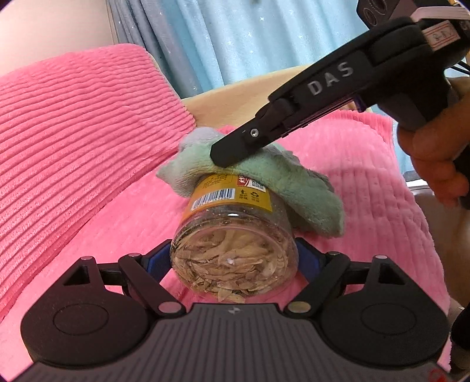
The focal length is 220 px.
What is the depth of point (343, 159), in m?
0.314
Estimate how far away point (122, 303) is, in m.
0.057
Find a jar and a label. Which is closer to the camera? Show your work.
Jar: at (234, 249), depth ≈ 11.4 cm
Label: at (216, 190), depth ≈ 13.4 cm
Depths: 11.4 < 13.4
Closer: jar
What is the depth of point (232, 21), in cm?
58.6
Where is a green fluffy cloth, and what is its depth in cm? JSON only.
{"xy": [307, 191], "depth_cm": 14.5}
